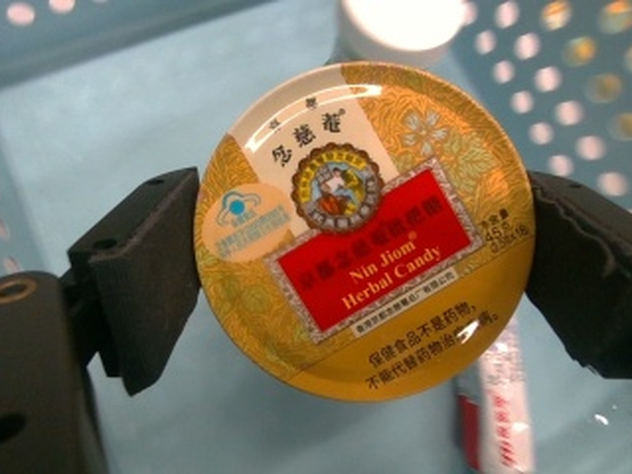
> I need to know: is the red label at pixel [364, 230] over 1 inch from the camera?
Yes
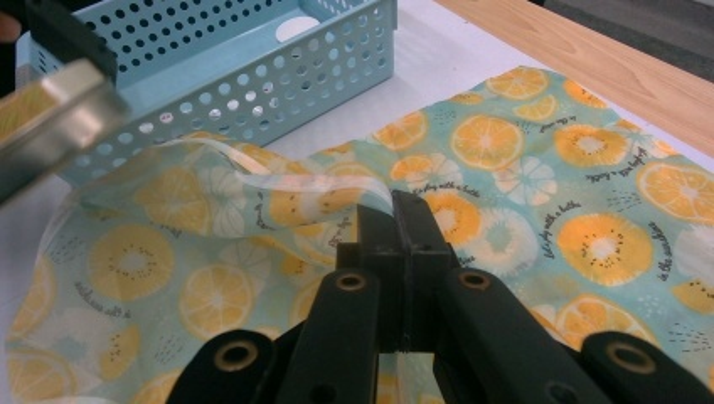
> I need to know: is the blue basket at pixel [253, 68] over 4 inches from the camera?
Yes
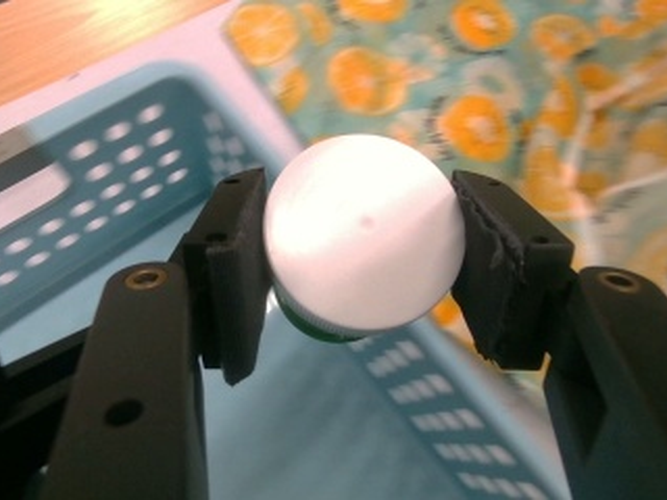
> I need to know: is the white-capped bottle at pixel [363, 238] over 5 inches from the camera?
No
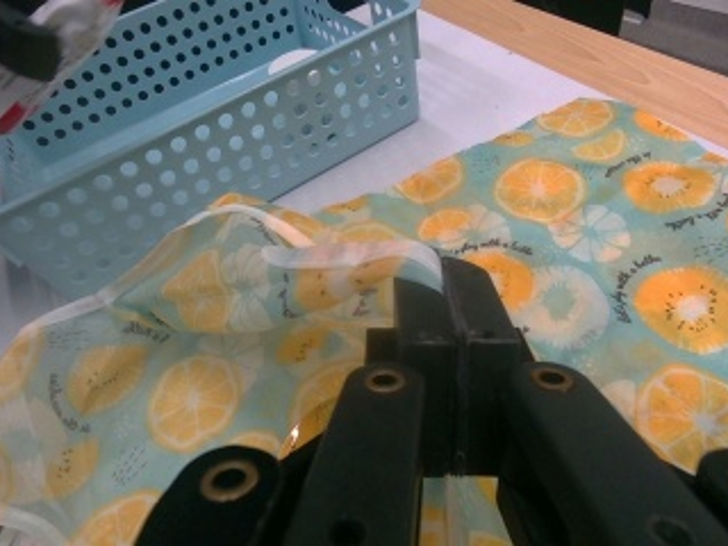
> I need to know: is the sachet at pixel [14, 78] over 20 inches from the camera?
No
